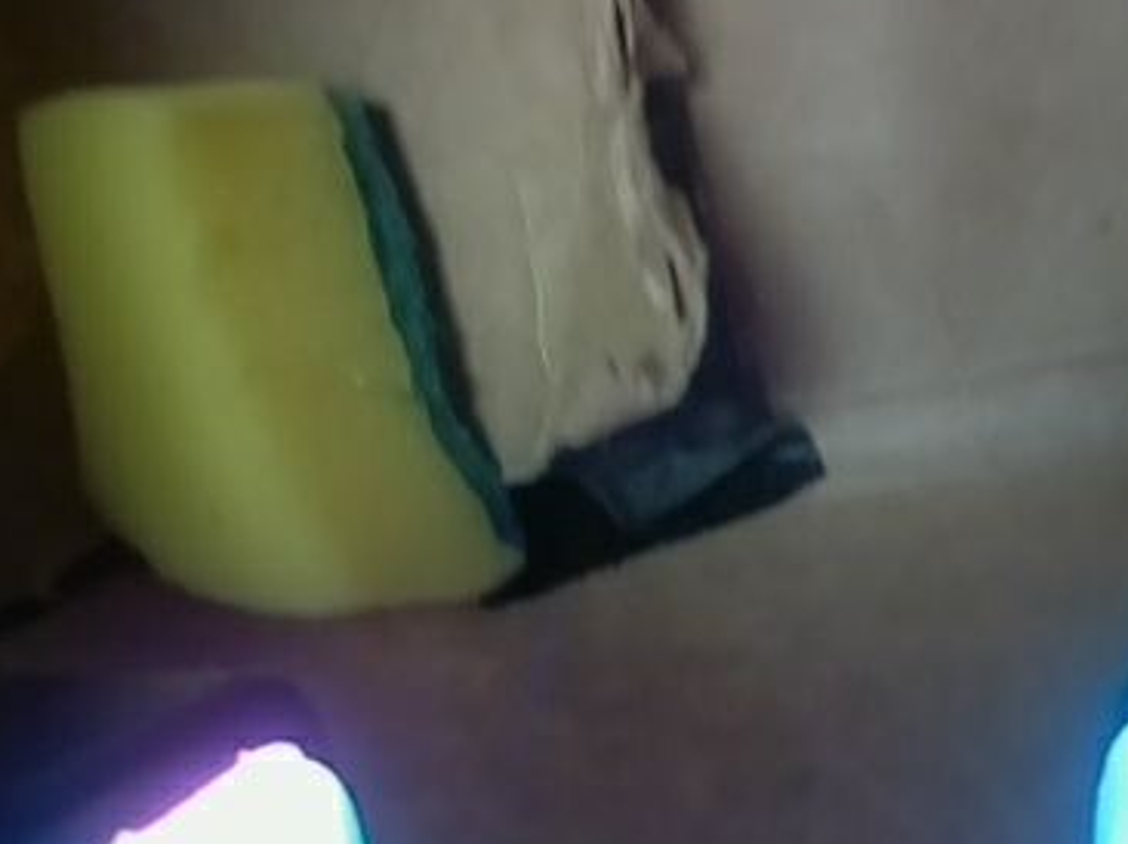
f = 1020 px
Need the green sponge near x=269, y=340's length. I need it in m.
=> Around 0.059 meters.
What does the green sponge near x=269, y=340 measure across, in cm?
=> Around 4.2 centimeters.
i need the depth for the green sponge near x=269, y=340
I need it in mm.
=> Around 108 millimeters.
